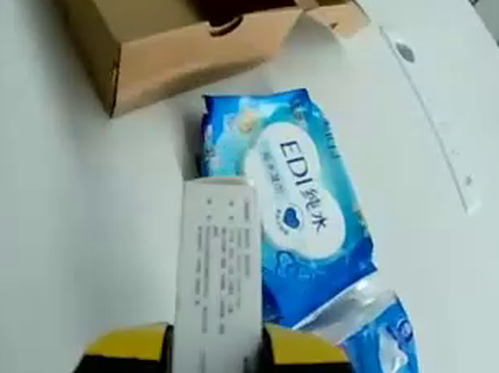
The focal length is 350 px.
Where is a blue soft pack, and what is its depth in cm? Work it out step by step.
Pixel: (272, 141)
Endpoints: (243, 97), (330, 299)
Span in the image = sqrt((330 - 243)**2 + (299 - 97)**2) = 220 px
Real span ~ 16.4 cm
Distance from the camera = focal length * real span / span in the image = 350 * 16.4 / 220 = 26.1 cm
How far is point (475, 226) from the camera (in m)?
0.37
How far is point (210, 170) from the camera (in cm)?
24.2
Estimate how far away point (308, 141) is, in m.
0.27
